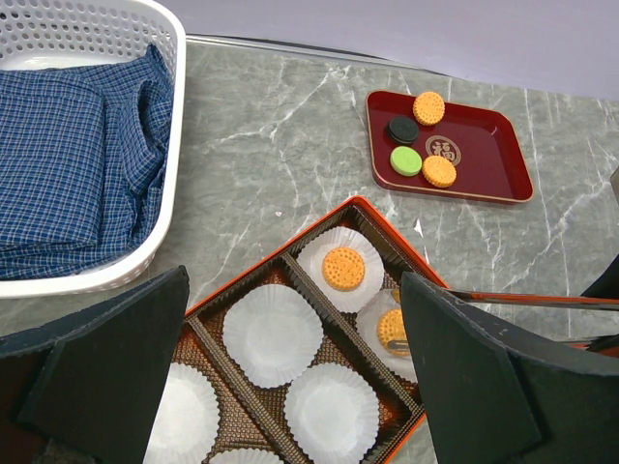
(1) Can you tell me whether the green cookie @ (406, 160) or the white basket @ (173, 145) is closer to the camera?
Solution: the white basket
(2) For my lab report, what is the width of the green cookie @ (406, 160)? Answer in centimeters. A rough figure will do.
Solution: about 4 centimeters
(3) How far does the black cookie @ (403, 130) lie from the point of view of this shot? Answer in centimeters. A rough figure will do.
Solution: about 53 centimeters
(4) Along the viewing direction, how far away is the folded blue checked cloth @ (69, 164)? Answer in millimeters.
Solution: about 360 millimeters
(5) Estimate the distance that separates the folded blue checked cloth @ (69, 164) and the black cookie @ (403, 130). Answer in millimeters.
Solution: about 409 millimeters
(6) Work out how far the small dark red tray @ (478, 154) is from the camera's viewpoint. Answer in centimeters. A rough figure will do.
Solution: about 56 centimeters
